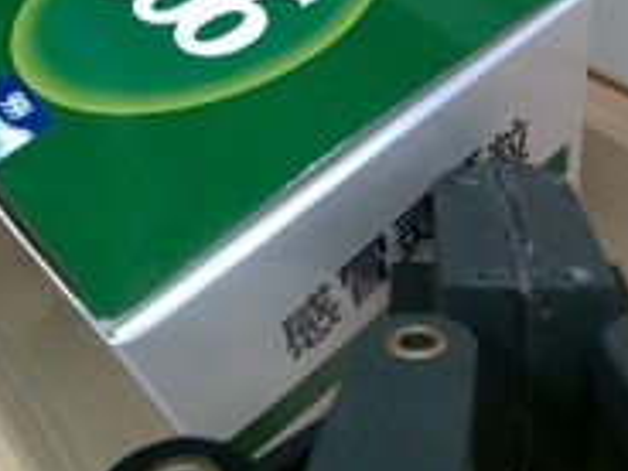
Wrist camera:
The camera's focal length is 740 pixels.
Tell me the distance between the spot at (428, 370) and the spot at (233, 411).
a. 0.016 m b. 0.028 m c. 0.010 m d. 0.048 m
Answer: d
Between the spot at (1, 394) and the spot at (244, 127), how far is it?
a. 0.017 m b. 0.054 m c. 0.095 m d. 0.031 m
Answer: c
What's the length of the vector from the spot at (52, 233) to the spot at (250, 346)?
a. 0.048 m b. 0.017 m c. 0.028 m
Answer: c
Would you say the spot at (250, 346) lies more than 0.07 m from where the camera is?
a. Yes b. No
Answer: a
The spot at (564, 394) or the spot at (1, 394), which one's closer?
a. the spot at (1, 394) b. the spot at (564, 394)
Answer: b
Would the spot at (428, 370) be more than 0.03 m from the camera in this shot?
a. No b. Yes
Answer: b
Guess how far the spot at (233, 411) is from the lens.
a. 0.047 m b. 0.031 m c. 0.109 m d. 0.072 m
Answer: c
